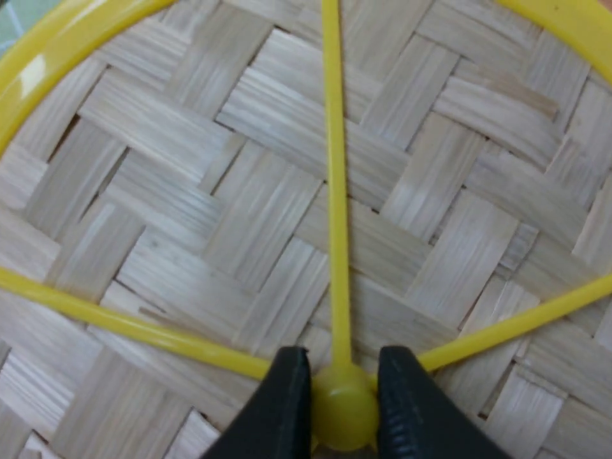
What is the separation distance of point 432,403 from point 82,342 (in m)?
0.081

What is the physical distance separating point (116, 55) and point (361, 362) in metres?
0.089

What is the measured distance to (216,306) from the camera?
0.128m

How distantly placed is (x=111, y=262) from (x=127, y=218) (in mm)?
10

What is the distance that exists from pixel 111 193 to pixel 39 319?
33mm

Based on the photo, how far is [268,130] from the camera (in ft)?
0.425

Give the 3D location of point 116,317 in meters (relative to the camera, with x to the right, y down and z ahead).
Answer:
(-0.042, 0.019, 0.129)

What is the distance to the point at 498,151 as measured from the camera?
0.408 ft

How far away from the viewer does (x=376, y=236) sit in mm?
123

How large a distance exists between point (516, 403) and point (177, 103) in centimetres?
9.9

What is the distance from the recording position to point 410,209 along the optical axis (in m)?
0.123

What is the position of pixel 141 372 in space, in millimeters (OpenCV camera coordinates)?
(-36, 32, 128)

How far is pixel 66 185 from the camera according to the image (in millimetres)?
133

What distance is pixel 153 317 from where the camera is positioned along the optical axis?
0.130 meters

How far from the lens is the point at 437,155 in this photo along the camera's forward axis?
125mm

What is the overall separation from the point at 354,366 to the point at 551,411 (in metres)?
0.044

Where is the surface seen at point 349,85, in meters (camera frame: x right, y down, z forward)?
(0.010, -0.032, 0.129)

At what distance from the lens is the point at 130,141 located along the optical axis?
13.2 cm
